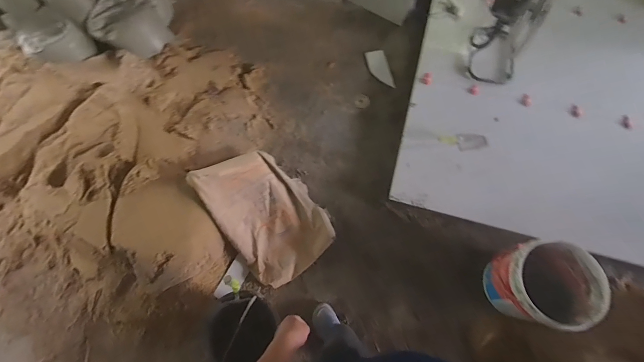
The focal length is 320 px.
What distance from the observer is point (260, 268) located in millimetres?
1484

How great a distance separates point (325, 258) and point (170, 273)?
688 millimetres

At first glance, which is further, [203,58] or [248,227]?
[203,58]

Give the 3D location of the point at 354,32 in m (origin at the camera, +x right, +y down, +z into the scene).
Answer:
(0.225, -1.013, 2.164)

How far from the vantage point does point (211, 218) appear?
4.764 feet

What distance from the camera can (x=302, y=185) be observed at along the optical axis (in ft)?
5.322

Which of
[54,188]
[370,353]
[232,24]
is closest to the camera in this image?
[370,353]

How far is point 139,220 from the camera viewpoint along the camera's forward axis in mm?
1412

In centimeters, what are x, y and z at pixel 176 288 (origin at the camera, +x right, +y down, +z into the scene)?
(-62.8, 46.5, 136.7)

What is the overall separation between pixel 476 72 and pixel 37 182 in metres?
2.461

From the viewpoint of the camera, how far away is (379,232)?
1.588 metres

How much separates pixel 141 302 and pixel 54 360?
48.5cm

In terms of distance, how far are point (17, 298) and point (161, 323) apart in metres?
0.794

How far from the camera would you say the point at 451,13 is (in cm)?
200.0

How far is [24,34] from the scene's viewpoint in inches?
67.62

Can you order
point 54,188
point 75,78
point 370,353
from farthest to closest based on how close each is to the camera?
point 75,78 → point 54,188 → point 370,353

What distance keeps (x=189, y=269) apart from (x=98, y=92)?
3.553 ft

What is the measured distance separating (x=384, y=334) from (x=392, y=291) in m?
0.185

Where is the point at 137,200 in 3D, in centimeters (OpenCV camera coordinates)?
(-83.5, 8.8, 143.5)

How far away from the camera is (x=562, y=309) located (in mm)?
1420

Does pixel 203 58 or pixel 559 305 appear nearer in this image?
pixel 559 305

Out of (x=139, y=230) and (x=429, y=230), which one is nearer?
(x=139, y=230)

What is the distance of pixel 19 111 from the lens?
65.29 inches
